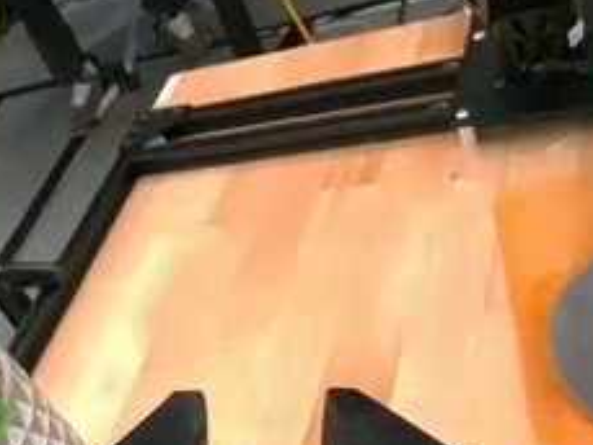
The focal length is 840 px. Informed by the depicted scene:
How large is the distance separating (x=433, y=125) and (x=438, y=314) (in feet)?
0.669

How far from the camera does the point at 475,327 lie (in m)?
0.530

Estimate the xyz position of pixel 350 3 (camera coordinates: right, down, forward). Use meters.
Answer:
(0.166, -0.721, 2.907)

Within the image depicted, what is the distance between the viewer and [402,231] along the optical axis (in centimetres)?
62.2

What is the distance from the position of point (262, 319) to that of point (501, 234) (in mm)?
170

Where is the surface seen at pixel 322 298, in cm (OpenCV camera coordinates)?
(1.6, 5.4, 59.6)

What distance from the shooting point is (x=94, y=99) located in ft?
10.080

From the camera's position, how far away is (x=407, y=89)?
742 millimetres

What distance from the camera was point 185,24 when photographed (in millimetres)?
3059

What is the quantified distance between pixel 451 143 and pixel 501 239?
130 millimetres

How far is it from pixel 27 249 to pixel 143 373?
2093mm

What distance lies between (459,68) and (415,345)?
278 mm

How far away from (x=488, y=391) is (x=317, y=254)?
186mm

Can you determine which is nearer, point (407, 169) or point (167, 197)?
point (407, 169)

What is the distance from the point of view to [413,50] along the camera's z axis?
79.3 cm

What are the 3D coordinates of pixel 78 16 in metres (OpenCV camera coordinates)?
(-0.933, -0.874, 3.558)

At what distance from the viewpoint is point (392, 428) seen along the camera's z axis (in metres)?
0.095

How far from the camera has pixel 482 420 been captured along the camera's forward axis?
18.71 inches

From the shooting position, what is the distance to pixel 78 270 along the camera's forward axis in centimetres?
70.9

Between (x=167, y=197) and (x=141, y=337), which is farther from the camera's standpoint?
(x=167, y=197)
